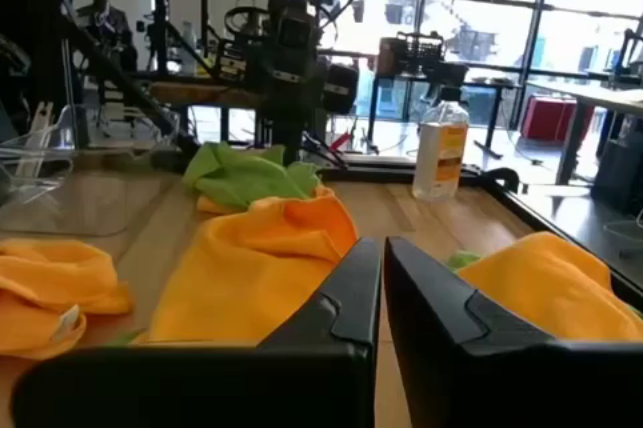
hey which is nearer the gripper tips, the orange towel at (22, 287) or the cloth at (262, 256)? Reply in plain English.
Between the cloth at (262, 256) and the orange towel at (22, 287), the end-of-arm tool is nearest to the cloth.
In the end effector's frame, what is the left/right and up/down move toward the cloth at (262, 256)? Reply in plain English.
To center the cloth at (262, 256) on the tool axis, the gripper moves 8.4 cm left and 12.6 cm down.
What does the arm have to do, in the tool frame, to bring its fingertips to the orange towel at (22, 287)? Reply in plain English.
In the end effector's own frame, reaching the orange towel at (22, 287) takes a move of 26.2 cm left, 13.3 cm down and 18.6 cm forward.
